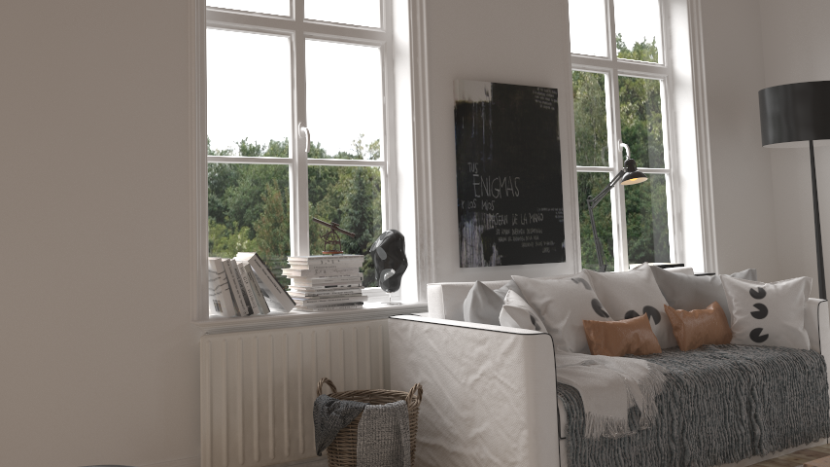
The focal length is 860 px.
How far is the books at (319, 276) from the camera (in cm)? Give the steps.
Opposite edges: (285, 275), (362, 275)
Physical size ≈ 34.0 cm
Size in pixels = 362 - 285 = 77 px
Depth = focal length · physical size / size in pixels = 860 · 34.0 / 77 = 379.7 cm
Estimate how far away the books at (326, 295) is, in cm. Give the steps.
Opposite edges: (291, 295), (362, 294)
Physical size ≈ 31.2 cm
Size in pixels = √((362 - 291)² + (295 - 294)²) = 71 px
Depth = focal length · physical size / size in pixels = 860 · 31.2 / 71 = 377.9 cm
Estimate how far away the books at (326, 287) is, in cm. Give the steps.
Opposite edges: (289, 288), (362, 287)
Physical size ≈ 32.1 cm
Size in pixels = √((362 - 289)² + (288 - 287)²) = 73 px
Depth = focal length · physical size / size in pixels = 860 · 32.1 / 73 = 378.2 cm
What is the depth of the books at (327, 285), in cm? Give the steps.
Opposite edges: (293, 284), (362, 285)
Physical size ≈ 30.5 cm
Size in pixels = √((362 - 293)² + (285 - 284)²) = 69 px
Depth = focal length · physical size / size in pixels = 860 · 30.5 / 69 = 380.1 cm
